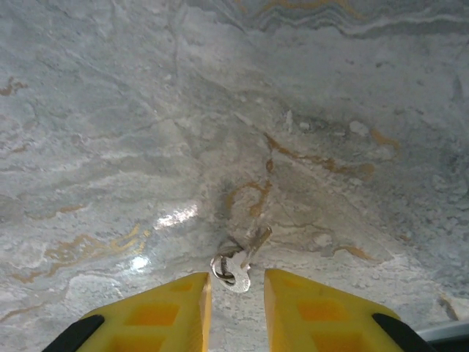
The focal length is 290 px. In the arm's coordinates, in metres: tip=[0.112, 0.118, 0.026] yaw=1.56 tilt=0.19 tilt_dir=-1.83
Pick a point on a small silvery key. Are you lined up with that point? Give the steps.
Small silvery key: pixel (233, 259)
Where the gripper would land: (245, 253)
Offset right in the image ≈ -0.005 m
Offset up in the image ≈ -0.002 m
Image right, in the arm's axes = (cos(yaw), sin(yaw)) = (cos(1.56), sin(1.56)) = (0.011, 1.000)
Image up, in the arm's axes = (-sin(yaw), cos(yaw)) = (-1.000, 0.011)
Move = offset right × image right + offset up × image up = -0.005 × (0.011, 1.000) + (-0.002) × (-1.000, 0.011) = (0.002, -0.005) m
Target = tip + move = (0.112, 0.118) + (0.002, -0.005) = (0.114, 0.113) m
Length of the move = √(0.002² + (-0.005)²) = 0.005 m
Lined up (within 0.02 m)? 0.005 < 0.02, so yes
